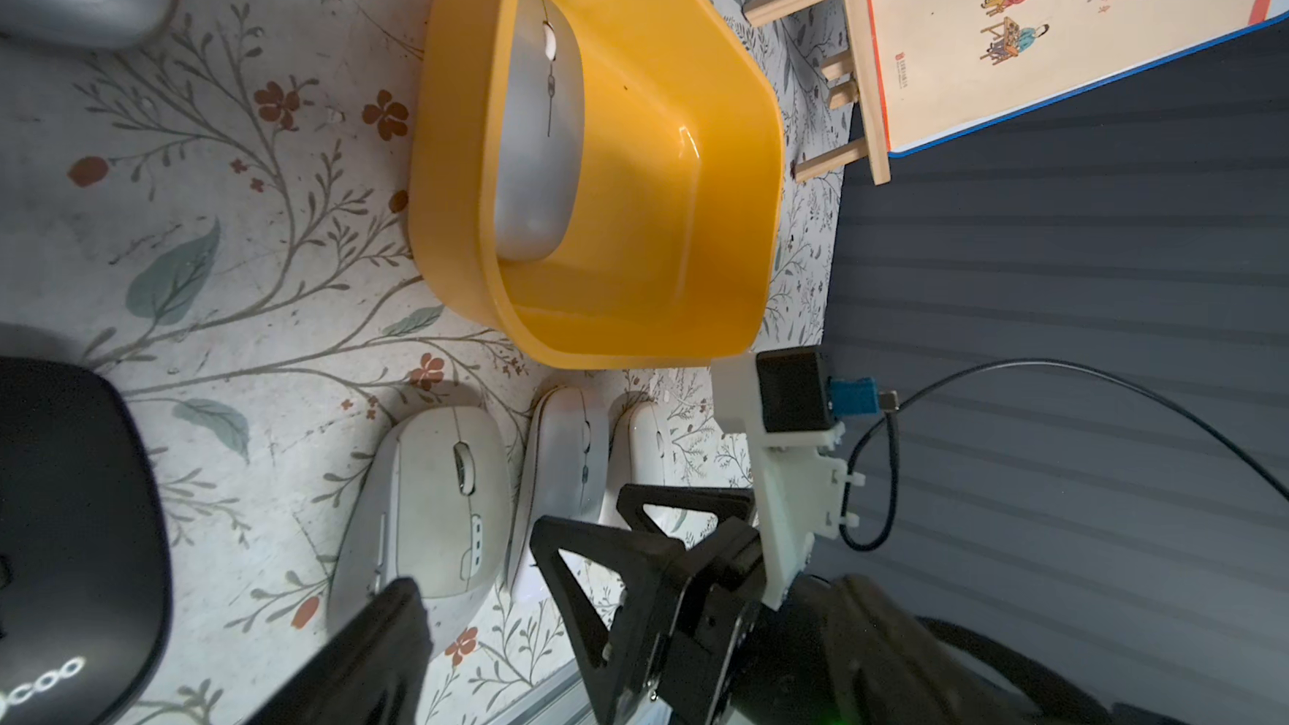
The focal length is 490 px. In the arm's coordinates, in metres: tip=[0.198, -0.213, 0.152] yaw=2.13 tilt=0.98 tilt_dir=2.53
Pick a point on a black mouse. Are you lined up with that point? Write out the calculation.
Black mouse: at (46, 552)
Going straight down, the gripper lands at: (312, 441)
Offset right in the picture ≈ -0.064 m
Offset up in the picture ≈ 0.001 m
Picture right, in the arm's axes = (cos(yaw), sin(yaw)) = (cos(2.13), sin(2.13)) = (-0.531, 0.848)
Picture up, in the arm's axes = (-sin(yaw), cos(yaw)) = (-0.848, -0.531)
Move = offset right * picture right + offset up * picture up = -0.064 * (-0.531, 0.848) + 0.001 * (-0.848, -0.531) = (0.033, -0.055) m
Goal = tip + move = (0.198, -0.213) + (0.033, -0.055) = (0.231, -0.268) m
Distance to move = sqrt(0.033^2 + (-0.055)^2) = 0.064 m
Lined up (within 0.02 m)? 0.064 >= 0.02, so no
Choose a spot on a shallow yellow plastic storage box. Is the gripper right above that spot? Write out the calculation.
Shallow yellow plastic storage box: at (649, 290)
Going straight down, the gripper lands at: (312, 441)
Offset right in the picture ≈ 0.204 m
Offset up in the picture ≈ 0.036 m
Picture right, in the arm's axes = (cos(yaw), sin(yaw)) = (cos(2.13), sin(2.13)) = (-0.531, 0.848)
Picture up, in the arm's axes = (-sin(yaw), cos(yaw)) = (-0.848, -0.531)
Move = offset right * picture right + offset up * picture up = 0.204 * (-0.531, 0.848) + 0.036 * (-0.848, -0.531) = (-0.139, 0.154) m
Goal = tip + move = (0.198, -0.213) + (-0.139, 0.154) = (0.059, -0.059) m
Distance to move = sqrt((-0.139)^2 + 0.154^2) = 0.207 m
Lined up (within 0.02 m)? 0.207 >= 0.02, so no
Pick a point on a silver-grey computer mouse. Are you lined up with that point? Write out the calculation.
Silver-grey computer mouse: at (543, 123)
Going straight down, the gripper lands at: (312, 441)
Offset right in the picture ≈ 0.083 m
Offset up in the picture ≈ 0.111 m
Picture right, in the arm's axes = (cos(yaw), sin(yaw)) = (cos(2.13), sin(2.13)) = (-0.531, 0.848)
Picture up, in the arm's axes = (-sin(yaw), cos(yaw)) = (-0.848, -0.531)
Move = offset right * picture right + offset up * picture up = 0.083 * (-0.531, 0.848) + 0.111 * (-0.848, -0.531) = (-0.138, 0.011) m
Goal = tip + move = (0.198, -0.213) + (-0.138, 0.011) = (0.060, -0.202) m
Distance to move = sqrt((-0.138)^2 + 0.011^2) = 0.138 m
Lined up (within 0.02 m)? 0.138 >= 0.02, so no
